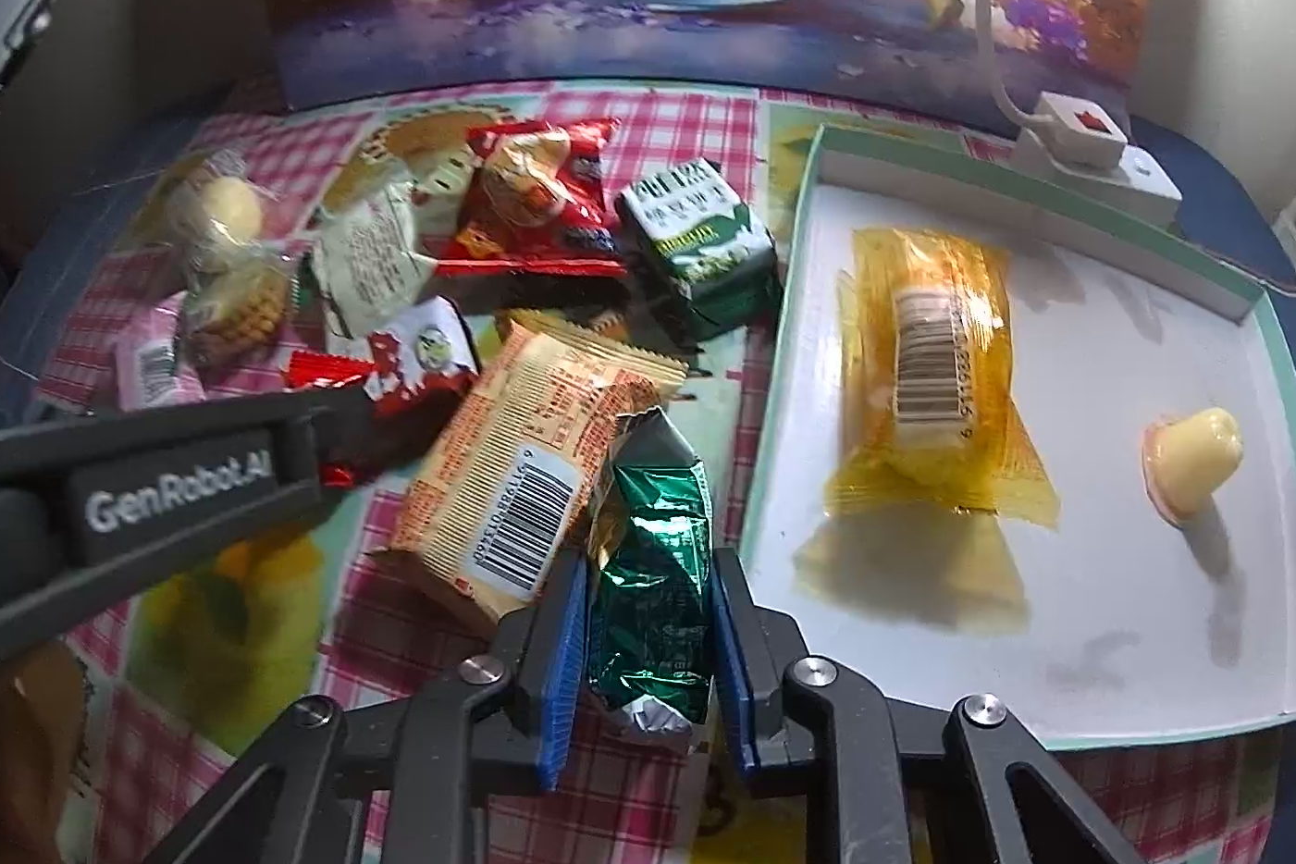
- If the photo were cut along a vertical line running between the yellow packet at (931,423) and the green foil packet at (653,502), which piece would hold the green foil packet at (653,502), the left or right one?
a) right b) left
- b
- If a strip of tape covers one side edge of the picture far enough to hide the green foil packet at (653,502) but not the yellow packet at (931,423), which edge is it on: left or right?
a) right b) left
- b
